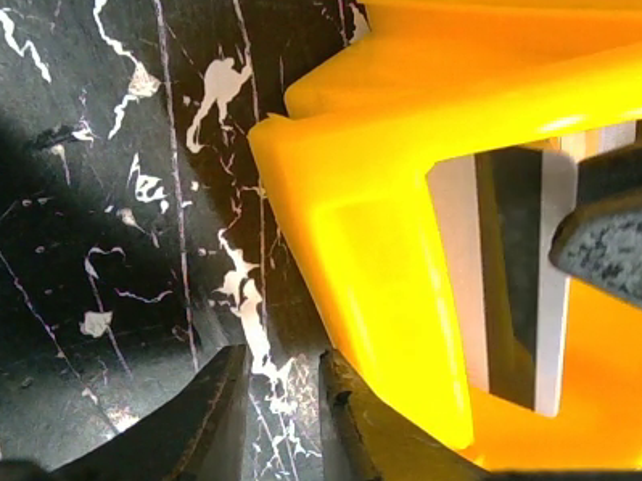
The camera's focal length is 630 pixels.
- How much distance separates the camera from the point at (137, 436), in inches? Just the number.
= 3.4
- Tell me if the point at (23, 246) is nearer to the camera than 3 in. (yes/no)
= No
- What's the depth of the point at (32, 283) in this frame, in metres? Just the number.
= 0.115
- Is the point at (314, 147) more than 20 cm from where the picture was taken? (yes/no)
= No
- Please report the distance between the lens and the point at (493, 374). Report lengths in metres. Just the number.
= 0.160
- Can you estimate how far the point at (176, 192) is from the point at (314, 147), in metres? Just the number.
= 0.040
